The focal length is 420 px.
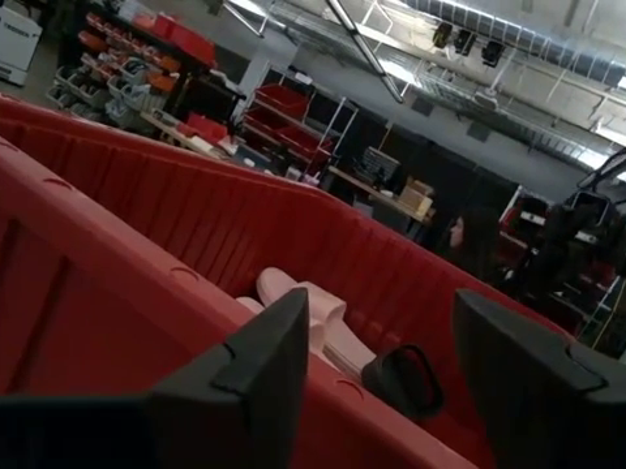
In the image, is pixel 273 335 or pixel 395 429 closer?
pixel 273 335

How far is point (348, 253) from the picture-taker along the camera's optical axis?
67.4 centimetres

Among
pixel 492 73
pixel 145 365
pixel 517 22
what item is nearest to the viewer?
pixel 145 365

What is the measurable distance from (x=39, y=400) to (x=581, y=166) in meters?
5.66

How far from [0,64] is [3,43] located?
0.21 metres

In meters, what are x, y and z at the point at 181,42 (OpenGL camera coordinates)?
(-0.848, 1.254, -2.815)

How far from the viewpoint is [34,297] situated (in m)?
0.16

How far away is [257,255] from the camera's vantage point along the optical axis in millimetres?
595

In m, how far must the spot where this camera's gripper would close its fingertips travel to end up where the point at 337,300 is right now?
0.52

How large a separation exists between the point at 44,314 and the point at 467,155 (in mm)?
5448

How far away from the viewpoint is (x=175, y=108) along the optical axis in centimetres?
297.1

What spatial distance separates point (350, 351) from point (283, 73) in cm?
562.3

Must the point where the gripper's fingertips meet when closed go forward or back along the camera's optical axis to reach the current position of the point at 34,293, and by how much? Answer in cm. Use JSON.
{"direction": "forward", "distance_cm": 5.1}

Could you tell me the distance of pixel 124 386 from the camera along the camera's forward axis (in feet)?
0.49

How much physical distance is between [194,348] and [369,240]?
551mm

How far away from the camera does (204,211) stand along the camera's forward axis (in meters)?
0.44

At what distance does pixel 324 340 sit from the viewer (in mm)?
568

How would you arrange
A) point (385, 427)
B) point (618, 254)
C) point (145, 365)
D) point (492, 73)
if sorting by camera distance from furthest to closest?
point (492, 73) → point (618, 254) → point (145, 365) → point (385, 427)

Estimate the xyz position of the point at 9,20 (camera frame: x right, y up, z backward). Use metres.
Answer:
(-3.051, 2.167, -4.479)

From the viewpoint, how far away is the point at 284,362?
7.8 cm

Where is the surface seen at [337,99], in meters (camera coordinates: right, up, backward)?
(0.331, 1.799, -5.633)

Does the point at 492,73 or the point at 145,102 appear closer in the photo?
the point at 145,102

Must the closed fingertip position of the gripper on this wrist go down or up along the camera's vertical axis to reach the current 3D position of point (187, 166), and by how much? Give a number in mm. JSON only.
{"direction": "up", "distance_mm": 82}

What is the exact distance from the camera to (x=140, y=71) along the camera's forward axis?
9.324 ft

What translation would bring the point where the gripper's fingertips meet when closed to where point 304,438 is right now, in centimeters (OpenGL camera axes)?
(-2.0, -3.8, -1.2)

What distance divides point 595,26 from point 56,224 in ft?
14.90

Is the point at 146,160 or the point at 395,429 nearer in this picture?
the point at 395,429
